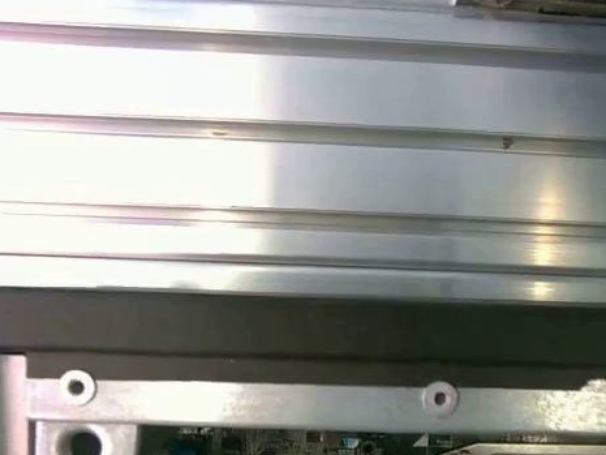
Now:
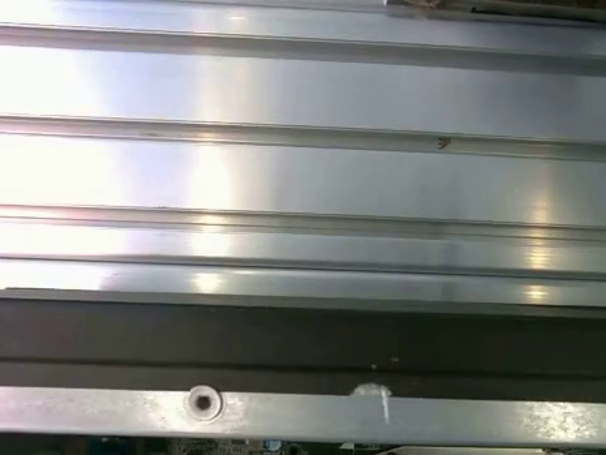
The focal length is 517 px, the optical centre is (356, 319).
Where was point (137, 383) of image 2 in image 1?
[376, 380]
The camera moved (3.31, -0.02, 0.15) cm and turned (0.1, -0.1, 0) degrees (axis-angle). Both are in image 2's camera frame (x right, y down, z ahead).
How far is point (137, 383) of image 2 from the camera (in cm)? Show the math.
Match in image 1: (376, 380)
Lens distortion: small
Corrected for the turn = (376, 380) rotated by (-0.1, 0.1, 0) degrees = (377, 381)
Parallax in x = 377 - 137 = 240 px
Pixels from centre = 377 - 356 = 21 px
Depth = (focal length · move right - pixels from centre · move ahead) / parallax = (517 · 3.31 - 21 · 0.15) / 240 = (1711.27 - 3.15) / 240 = 1708.12 / 240 = 7.1 cm
